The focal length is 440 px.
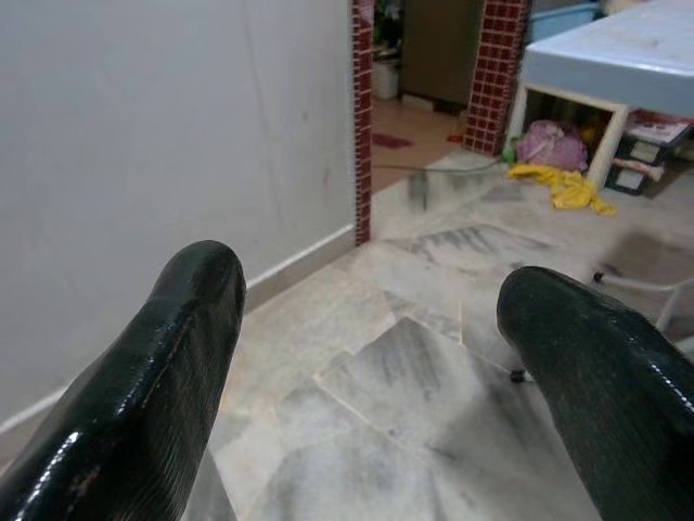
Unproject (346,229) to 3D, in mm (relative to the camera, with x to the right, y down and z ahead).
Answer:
(-13, -89, 1365)

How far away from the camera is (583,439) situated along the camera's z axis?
0.249 feet

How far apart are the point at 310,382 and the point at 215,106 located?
0.63 meters

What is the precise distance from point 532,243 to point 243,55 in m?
1.03

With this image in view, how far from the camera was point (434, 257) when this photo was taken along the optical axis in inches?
53.98

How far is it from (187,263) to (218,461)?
90.3 cm

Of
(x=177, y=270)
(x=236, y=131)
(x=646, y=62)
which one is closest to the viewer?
(x=177, y=270)

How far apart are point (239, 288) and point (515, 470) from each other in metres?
0.92

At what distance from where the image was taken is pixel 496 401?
3.163ft

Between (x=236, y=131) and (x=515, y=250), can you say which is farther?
(x=515, y=250)

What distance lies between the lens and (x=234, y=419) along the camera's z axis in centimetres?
93.6

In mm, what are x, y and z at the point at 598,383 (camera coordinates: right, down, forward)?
(41, 21, 72)

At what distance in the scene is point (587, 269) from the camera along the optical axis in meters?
1.31

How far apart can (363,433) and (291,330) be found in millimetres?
339

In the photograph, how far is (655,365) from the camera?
0.210 ft

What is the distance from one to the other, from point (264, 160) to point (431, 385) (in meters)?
0.65

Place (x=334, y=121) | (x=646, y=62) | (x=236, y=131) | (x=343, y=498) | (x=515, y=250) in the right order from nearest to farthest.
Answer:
1. (x=646, y=62)
2. (x=343, y=498)
3. (x=236, y=131)
4. (x=334, y=121)
5. (x=515, y=250)

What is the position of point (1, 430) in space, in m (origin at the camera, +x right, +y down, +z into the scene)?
(-0.660, 0.326, 0.830)

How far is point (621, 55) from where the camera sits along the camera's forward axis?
50.6cm

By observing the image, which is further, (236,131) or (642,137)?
(642,137)

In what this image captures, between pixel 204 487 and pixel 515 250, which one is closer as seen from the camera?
pixel 204 487

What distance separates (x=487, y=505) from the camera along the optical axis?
806 mm

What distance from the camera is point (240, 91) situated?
933 millimetres
